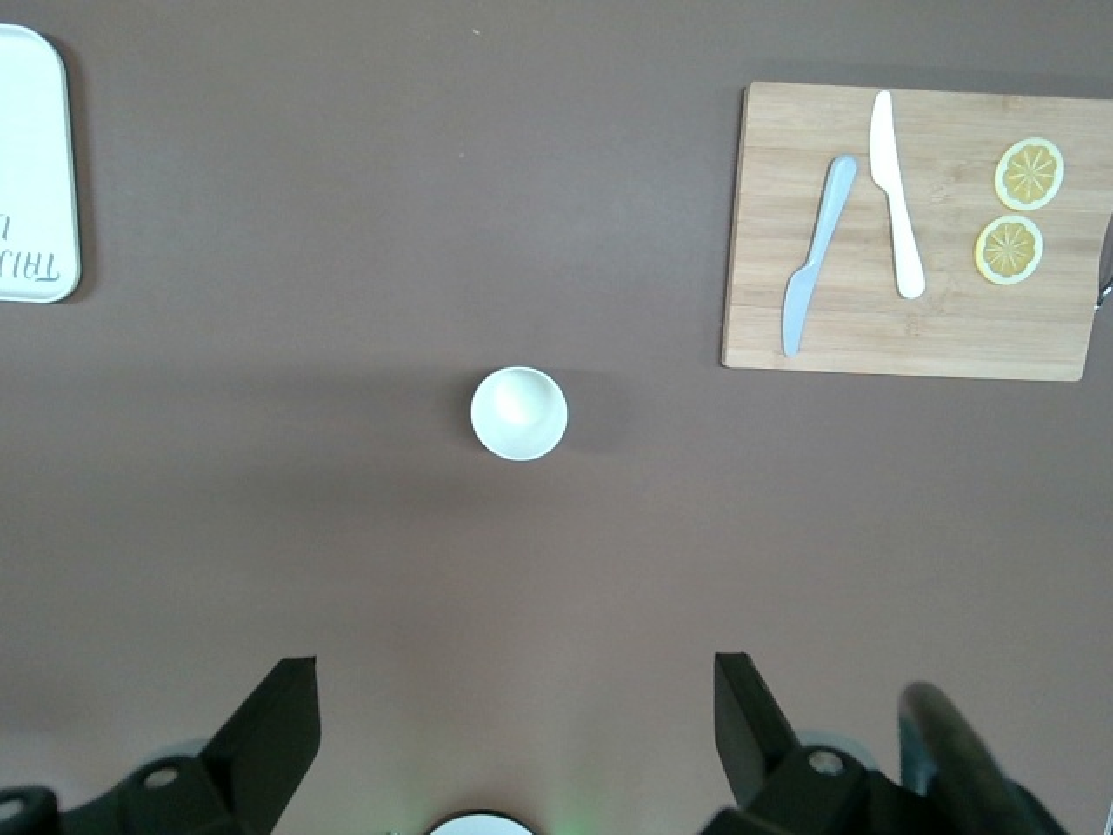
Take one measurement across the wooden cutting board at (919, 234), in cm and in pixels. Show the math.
True span ~ 23.9 cm
Edge pixels: (912, 374), (927, 91)
Span in pixels = sqrt((927 - 912)**2 + (374 - 91)**2) = 283 px
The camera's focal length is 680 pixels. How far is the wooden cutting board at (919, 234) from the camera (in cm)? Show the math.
Depth = focal length * true span / span in pixels = 680 * 23.9 / 283 = 57.4 cm
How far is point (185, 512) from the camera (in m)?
0.630
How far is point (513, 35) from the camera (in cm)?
55.3
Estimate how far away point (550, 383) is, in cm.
57.2
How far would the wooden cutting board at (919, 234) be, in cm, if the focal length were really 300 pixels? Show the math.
Depth = focal length * true span / span in pixels = 300 * 23.9 / 283 = 25.3 cm
